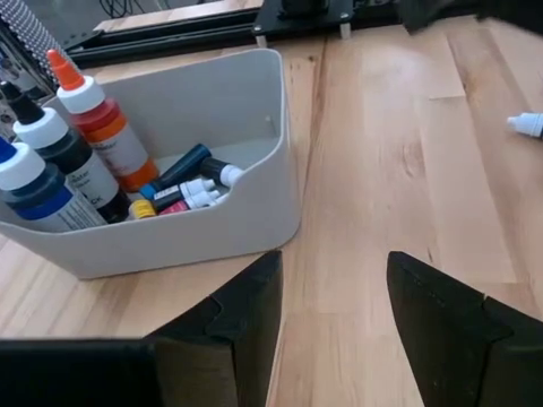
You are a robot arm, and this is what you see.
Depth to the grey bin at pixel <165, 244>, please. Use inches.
9.5 in
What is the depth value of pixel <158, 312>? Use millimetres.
245 mm
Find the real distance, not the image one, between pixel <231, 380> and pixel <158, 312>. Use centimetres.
20.2 cm
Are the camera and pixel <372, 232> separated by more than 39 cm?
no
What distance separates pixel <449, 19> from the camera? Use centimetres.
42.0 cm
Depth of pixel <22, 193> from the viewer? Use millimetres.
228 mm
